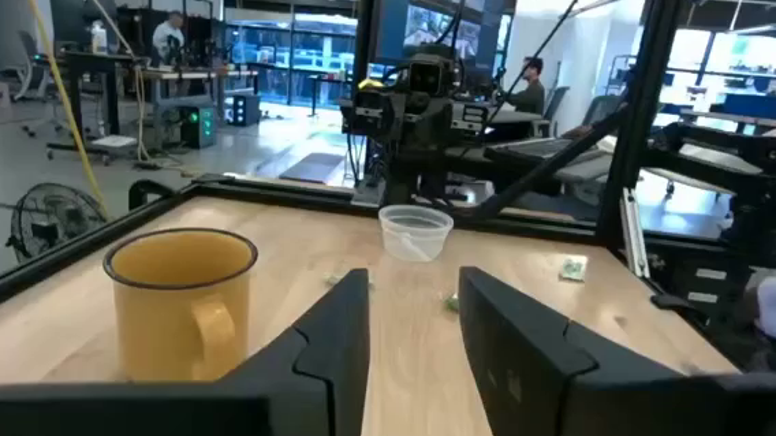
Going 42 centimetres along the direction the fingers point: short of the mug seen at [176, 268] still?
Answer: No.
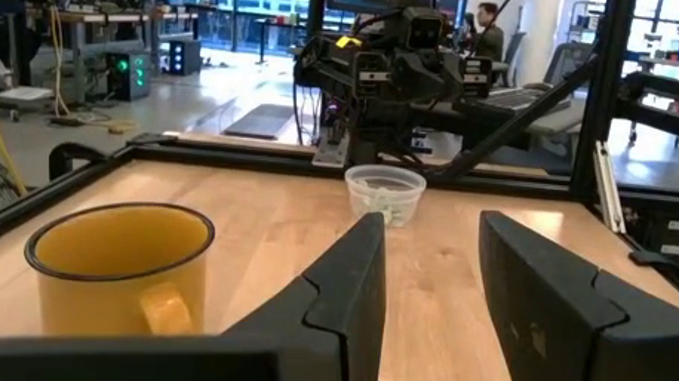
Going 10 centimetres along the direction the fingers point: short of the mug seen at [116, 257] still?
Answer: Yes.
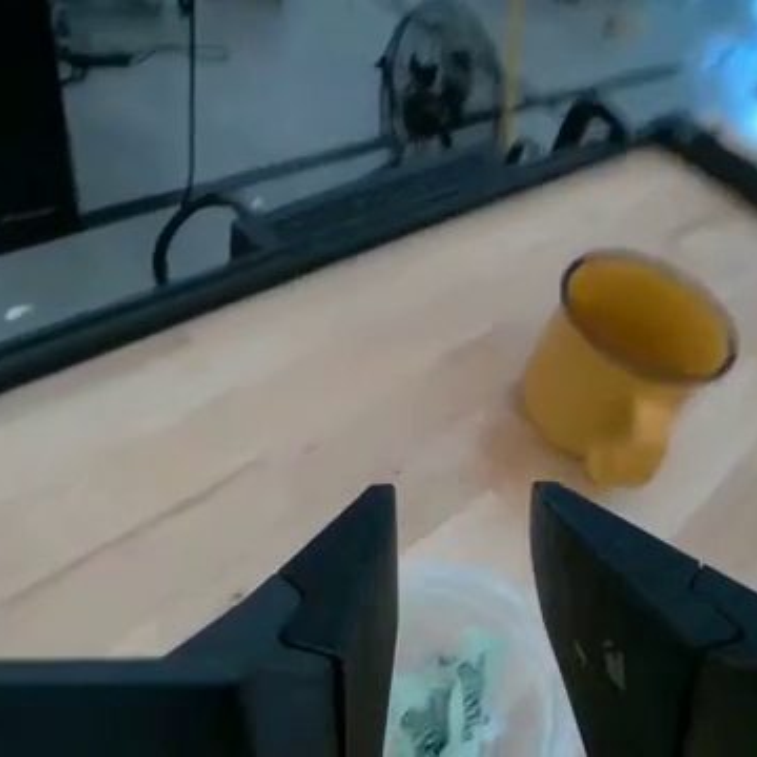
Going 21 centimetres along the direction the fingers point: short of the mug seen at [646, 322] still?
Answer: Yes.
